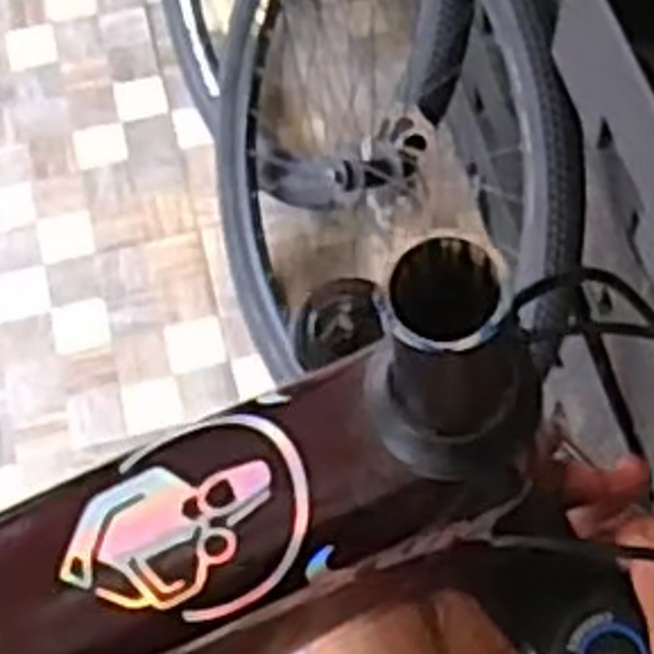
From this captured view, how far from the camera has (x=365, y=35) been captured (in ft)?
4.885

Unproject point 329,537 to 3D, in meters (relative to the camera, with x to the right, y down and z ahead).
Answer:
(0.001, 0.054, 0.339)

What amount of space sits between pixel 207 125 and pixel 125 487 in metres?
1.470

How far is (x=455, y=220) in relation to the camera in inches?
67.43

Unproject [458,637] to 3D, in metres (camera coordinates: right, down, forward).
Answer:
(0.048, 0.113, 0.475)

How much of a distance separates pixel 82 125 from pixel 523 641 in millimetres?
1483

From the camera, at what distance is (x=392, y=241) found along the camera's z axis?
1.447m

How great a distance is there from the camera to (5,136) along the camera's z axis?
1.809 m

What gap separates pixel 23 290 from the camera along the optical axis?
170.3 cm

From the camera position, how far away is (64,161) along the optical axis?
179.0cm

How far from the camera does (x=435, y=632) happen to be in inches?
18.27

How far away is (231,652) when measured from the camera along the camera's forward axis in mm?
390

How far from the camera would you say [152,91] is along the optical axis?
71.91 inches

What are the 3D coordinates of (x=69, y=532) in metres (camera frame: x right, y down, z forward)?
(-0.066, 0.053, 0.347)
